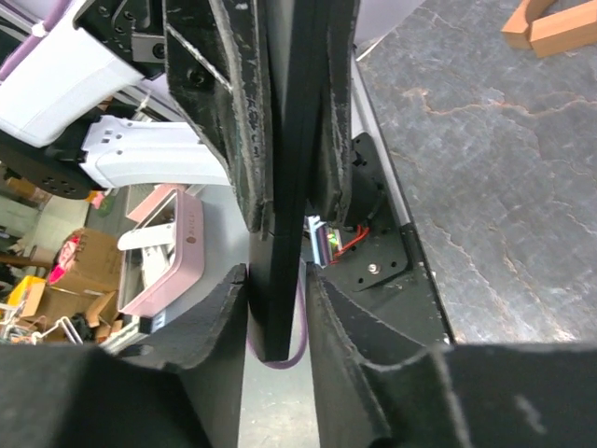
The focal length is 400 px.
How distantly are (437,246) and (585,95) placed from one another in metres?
0.173

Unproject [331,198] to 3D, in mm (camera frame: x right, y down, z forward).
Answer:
(8, -6, 100)

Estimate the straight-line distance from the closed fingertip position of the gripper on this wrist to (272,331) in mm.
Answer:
26

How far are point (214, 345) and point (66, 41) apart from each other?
0.877 feet

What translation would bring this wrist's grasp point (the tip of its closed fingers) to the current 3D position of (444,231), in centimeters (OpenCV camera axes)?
(14.6, -1.1, 23.9)

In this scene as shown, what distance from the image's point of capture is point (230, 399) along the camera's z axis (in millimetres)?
91

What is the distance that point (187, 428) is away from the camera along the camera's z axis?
2.28 inches

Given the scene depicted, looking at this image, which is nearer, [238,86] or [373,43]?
[238,86]

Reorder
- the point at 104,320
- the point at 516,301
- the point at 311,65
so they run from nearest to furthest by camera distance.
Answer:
the point at 311,65 → the point at 516,301 → the point at 104,320

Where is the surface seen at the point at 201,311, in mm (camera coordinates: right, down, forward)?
(-23, 21, 95)

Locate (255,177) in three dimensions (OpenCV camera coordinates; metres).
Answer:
(-0.010, -0.011, 0.093)

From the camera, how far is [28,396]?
3.0 centimetres

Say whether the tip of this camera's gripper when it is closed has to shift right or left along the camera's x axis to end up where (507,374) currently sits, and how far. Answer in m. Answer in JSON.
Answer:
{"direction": "right", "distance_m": 0.025}

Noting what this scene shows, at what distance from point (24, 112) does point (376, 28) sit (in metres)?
0.490

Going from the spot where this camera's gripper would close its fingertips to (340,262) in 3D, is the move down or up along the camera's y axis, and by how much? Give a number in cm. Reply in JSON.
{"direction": "down", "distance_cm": 2.6}

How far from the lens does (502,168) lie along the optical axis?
0.371 metres

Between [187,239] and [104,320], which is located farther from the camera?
[104,320]

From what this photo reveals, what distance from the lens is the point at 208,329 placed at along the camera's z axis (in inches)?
3.31

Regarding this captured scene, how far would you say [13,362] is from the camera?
32 millimetres

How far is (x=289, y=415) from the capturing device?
1.391 feet

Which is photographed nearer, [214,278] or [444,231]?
[444,231]

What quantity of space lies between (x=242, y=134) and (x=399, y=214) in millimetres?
358

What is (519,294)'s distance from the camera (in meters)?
0.321

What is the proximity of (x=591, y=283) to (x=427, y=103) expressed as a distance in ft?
0.841

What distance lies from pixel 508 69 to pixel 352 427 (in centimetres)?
44.0

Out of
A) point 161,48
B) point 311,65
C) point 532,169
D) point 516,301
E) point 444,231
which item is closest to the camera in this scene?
point 311,65

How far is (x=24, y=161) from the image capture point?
1.202 ft
